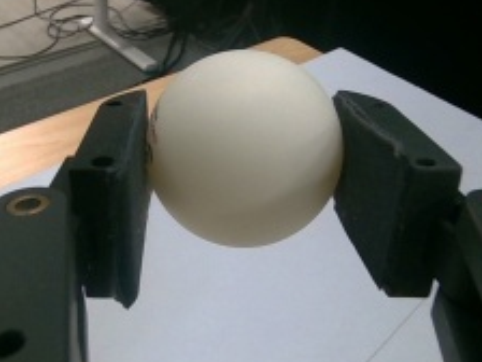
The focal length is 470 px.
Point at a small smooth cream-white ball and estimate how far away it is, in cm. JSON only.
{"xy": [246, 147], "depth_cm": 10.0}
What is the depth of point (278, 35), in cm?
173.4
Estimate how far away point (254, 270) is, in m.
0.362
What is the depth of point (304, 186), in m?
0.103
